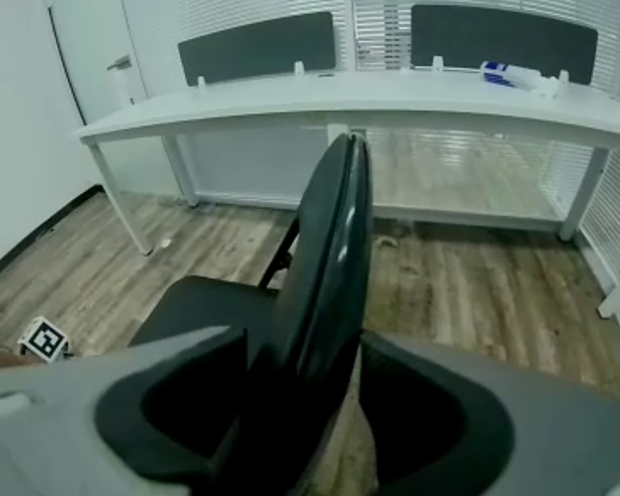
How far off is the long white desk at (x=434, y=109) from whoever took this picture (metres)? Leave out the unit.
0.446
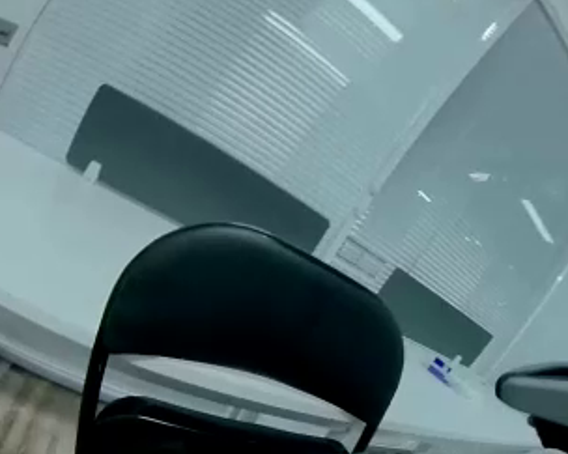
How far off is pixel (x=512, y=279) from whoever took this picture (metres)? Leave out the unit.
1.090
